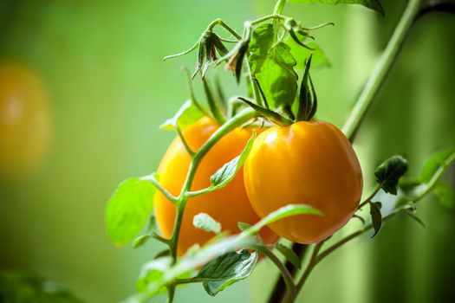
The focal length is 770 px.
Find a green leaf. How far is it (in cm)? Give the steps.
Position in the image: (273, 66)
Edge pixels: (259, 25), (286, 104)
Size in pixels = sqrt((286 - 259)^2 + (104 - 25)^2) = 83 px
Actual size: about 4.0 cm
Distance from the camera = focal length * actual size / size in pixels = 770 * 4.0 / 83 = 37.1 cm
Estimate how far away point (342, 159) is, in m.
0.35
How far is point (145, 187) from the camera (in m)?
0.42
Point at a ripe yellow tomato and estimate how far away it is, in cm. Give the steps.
Position in the image: (208, 203)
Edge pixels: (204, 118), (204, 241)
Size in pixels = 241 - 118 = 123 px
Actual size: about 6.5 cm
Distance from the camera = focal length * actual size / size in pixels = 770 * 6.5 / 123 = 40.7 cm
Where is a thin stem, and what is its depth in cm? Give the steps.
Position in the image: (194, 167)
Edge pixels: (172, 255), (248, 108)
Size in pixels = sqrt((248 - 172)^2 + (255 - 108)^2) = 165 px
Actual size: about 8.3 cm
Distance from the camera = focal length * actual size / size in pixels = 770 * 8.3 / 165 = 38.7 cm
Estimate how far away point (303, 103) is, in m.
0.37
